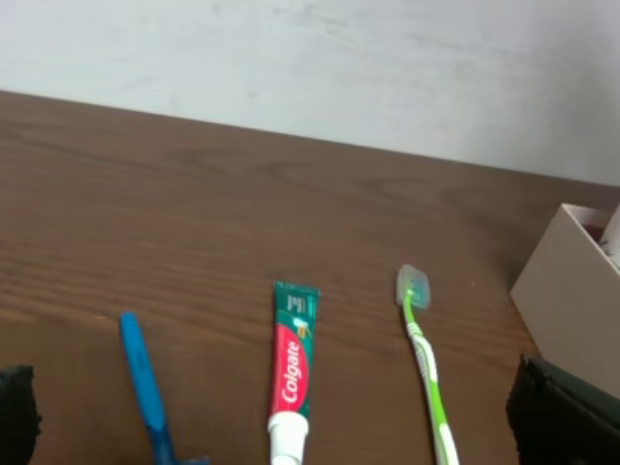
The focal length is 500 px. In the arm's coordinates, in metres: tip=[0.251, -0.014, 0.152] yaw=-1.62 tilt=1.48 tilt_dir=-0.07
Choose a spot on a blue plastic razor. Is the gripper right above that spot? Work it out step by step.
Blue plastic razor: pixel (153, 407)
Where the gripper would land: below the image
Offset right in the image ≈ -0.027 m
Offset up in the image ≈ 0.104 m
Image right, in the arm's axes = (cos(yaw), sin(yaw)) = (cos(-1.62), sin(-1.62)) = (-0.049, -0.999)
Image up, in the arm's axes = (-sin(yaw), cos(yaw)) = (0.999, -0.049)
Move = offset right × image right + offset up × image up = -0.027 × (-0.049, -0.999) + 0.104 × (0.999, -0.049) = (0.105, 0.022) m
Target = tip + move = (0.251, -0.014) + (0.105, 0.022) = (0.356, 0.008) m
Length of the move = √(0.105² + 0.022²) = 0.107 m
Lined up (within 0.02 m)? 0.107 ≥ 0.02, so no
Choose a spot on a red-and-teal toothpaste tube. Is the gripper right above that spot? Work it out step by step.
Red-and-teal toothpaste tube: pixel (296, 297)
Where the gripper would land: below the image
Offset right in the image ≈ 0.054 m
Offset up in the image ≈ 0.205 m
Image right, in the arm's axes = (cos(yaw), sin(yaw)) = (cos(-1.62), sin(-1.62)) = (-0.049, -0.999)
Image up, in the arm's axes = (-sin(yaw), cos(yaw)) = (0.999, -0.049)
Move = offset right × image right + offset up × image up = 0.054 × (-0.049, -0.999) + 0.205 × (0.999, -0.049) = (0.202, -0.064) m
Target = tip + move = (0.251, -0.014) + (0.202, -0.064) = (0.453, -0.078) m
Length of the move = √(0.202² + (-0.064)²) = 0.212 m
Lined up (within 0.02 m)? 0.212 ≥ 0.02, so no
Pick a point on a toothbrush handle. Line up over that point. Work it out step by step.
Toothbrush handle: pixel (429, 364)
Where the gripper would land: below the image
Offset right in the image ≈ 0.140 m
Offset up in the image ≈ 0.159 m
Image right, in the arm's axes = (cos(yaw), sin(yaw)) = (cos(-1.62), sin(-1.62)) = (-0.049, -0.999)
Image up, in the arm's axes = (-sin(yaw), cos(yaw)) = (0.999, -0.049)
Move = offset right × image right + offset up × image up = 0.140 × (-0.049, -0.999) + 0.159 × (0.999, -0.049) = (0.152, -0.148) m
Target = tip + move = (0.251, -0.014) + (0.152, -0.148) = (0.403, -0.162) m
Length of the move = √(0.152² + (-0.148)²) = 0.212 m
Lined up to begin with (within 0.02 m)? 0.212 ≥ 0.02, so no
